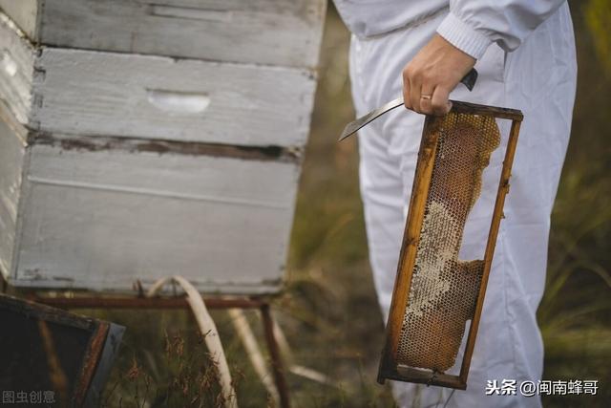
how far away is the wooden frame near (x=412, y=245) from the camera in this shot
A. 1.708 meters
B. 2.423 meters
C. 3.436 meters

A. 1.708 meters

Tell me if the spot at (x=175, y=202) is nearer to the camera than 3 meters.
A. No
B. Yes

B. Yes

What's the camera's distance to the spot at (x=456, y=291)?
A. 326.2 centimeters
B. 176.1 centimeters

B. 176.1 centimeters

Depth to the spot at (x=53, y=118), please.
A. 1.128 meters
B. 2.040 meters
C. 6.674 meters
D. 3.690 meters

B. 2.040 meters

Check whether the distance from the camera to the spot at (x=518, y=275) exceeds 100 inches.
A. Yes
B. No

B. No

